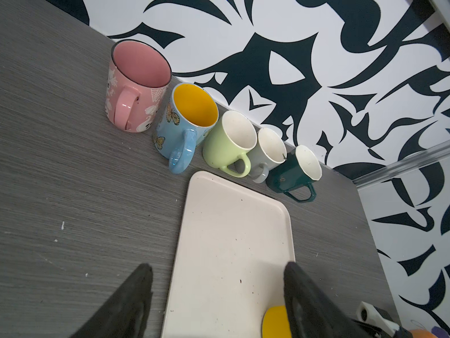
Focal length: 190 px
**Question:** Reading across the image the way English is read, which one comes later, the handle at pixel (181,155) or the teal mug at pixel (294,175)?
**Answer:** the teal mug

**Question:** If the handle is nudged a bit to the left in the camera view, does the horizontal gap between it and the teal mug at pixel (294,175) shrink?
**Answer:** no

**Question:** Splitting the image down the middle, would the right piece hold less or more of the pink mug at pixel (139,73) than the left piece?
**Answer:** less

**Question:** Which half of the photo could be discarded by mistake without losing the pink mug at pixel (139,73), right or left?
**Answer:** right

